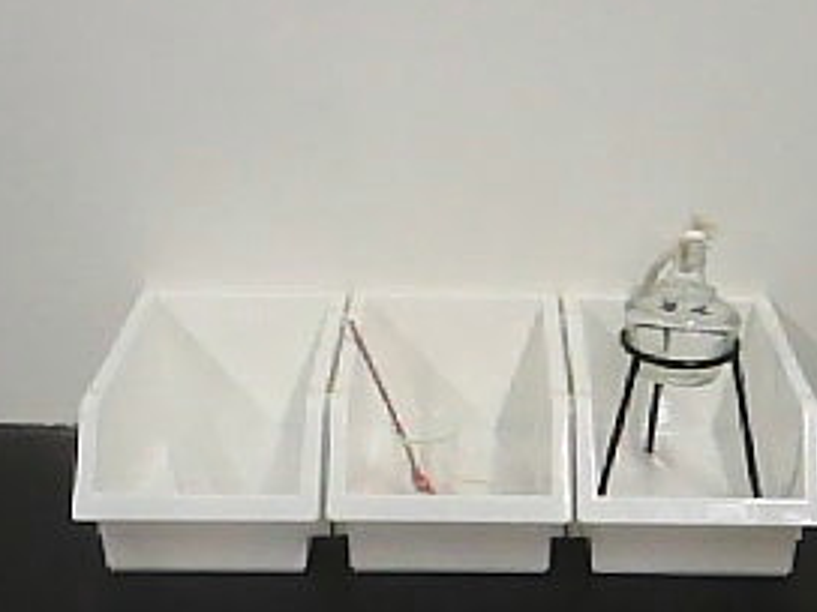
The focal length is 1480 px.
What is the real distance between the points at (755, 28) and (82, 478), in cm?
54.4
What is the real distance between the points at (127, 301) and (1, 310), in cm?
9.8
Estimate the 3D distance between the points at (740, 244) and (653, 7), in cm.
18.5
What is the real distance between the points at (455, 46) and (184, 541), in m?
0.39
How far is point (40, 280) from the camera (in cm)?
110.4
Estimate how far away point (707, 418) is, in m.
1.13
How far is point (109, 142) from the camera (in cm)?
105.6
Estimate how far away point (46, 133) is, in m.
1.06
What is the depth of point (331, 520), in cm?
93.2
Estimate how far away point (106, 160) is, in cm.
106.3
